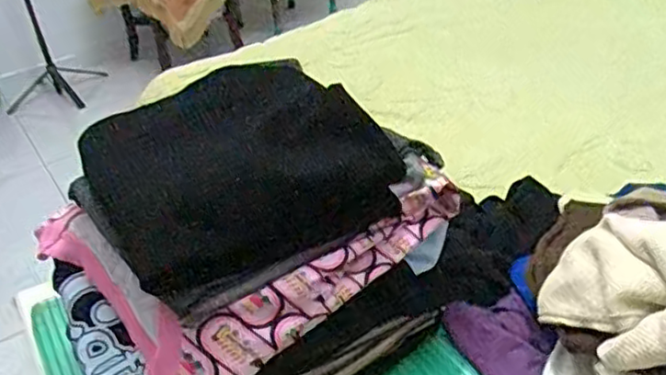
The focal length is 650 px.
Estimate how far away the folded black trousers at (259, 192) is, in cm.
61.5
